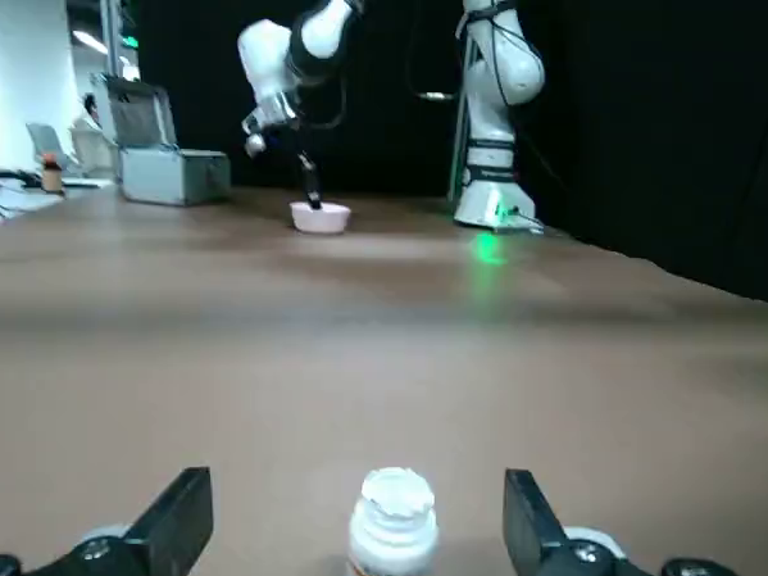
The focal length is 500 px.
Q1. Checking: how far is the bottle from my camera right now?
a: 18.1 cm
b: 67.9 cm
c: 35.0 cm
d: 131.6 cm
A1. a: 18.1 cm

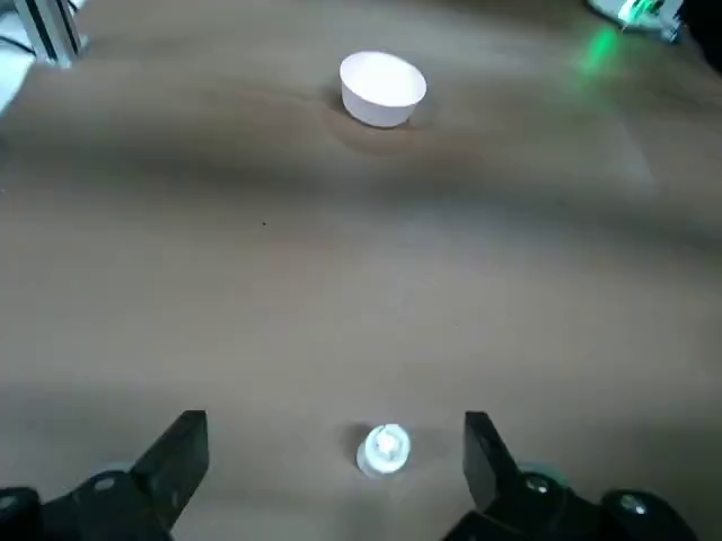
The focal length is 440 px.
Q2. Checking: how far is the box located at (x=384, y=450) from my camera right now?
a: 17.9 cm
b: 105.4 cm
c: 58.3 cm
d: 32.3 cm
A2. d: 32.3 cm

